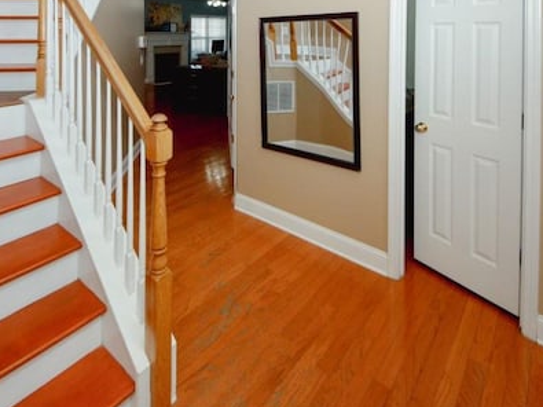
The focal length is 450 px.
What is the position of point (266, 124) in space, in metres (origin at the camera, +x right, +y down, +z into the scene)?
(-0.05, -0.66, 3.70)

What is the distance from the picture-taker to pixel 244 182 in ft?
13.2

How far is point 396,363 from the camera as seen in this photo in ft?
7.15

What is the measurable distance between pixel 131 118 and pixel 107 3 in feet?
10.7

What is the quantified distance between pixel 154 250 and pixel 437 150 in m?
1.99

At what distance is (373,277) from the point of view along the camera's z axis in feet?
9.81

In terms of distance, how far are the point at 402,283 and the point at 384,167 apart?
2.42 ft

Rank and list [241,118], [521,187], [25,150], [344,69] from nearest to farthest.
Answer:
1. [25,150]
2. [521,187]
3. [344,69]
4. [241,118]

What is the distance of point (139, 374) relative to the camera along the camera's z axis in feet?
5.40

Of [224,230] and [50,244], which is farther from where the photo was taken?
[224,230]

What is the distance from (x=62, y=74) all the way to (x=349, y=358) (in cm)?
197

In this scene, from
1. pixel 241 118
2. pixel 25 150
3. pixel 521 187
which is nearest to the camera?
pixel 25 150

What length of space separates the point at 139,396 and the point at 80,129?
120 centimetres

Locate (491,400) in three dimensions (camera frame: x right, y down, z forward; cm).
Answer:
(89, 80, 199)

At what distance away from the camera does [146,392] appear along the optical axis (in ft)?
5.52

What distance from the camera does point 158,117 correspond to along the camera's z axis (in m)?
1.53

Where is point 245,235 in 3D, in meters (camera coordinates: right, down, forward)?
(-0.21, 0.25, 3.54)

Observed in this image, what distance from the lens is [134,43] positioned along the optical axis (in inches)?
212

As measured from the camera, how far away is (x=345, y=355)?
2.22 meters

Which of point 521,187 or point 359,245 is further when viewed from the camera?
point 359,245

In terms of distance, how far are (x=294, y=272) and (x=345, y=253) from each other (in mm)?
450

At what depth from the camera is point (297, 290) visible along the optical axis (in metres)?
2.78

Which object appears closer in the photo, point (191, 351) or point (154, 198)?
point (154, 198)
